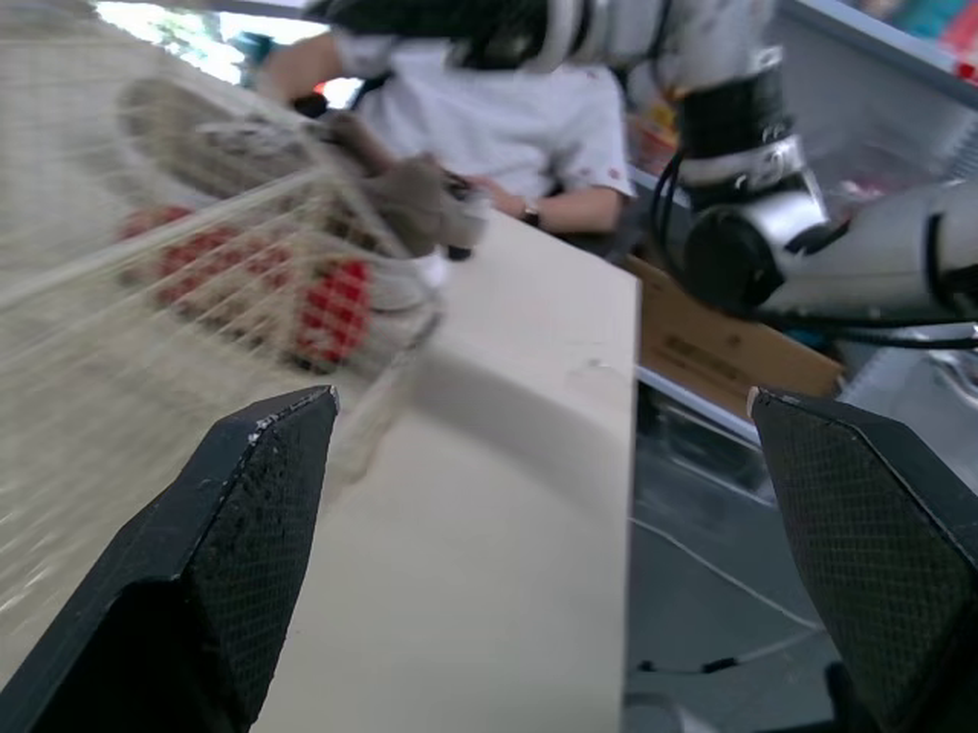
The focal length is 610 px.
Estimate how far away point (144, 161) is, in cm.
41.3
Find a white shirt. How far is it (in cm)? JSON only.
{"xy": [538, 133], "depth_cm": 102.5}
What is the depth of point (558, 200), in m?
1.014
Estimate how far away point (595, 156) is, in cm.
104.3
